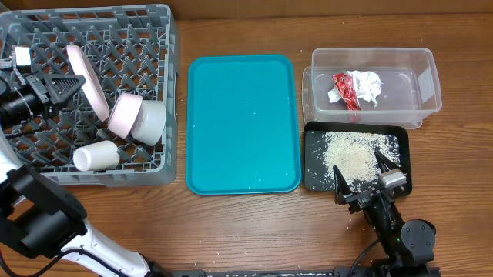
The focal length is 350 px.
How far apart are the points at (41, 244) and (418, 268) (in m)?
0.627
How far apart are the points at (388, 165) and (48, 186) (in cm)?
60.4
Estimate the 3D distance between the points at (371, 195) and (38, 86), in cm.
66.3
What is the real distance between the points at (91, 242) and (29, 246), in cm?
8.8
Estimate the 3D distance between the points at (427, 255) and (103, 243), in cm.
53.6
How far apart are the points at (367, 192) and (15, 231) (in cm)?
58.2
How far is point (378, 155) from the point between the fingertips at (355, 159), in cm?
4.9
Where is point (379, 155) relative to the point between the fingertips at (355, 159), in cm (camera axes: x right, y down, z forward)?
4.8, -0.8, -0.6
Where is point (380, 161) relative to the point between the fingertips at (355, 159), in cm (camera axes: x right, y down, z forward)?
5.3, 0.5, 0.1
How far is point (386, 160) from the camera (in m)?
0.720
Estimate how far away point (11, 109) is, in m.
0.631
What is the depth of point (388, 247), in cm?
65.8
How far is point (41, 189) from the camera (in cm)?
46.5
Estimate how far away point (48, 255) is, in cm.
50.9
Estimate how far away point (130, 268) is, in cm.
63.5
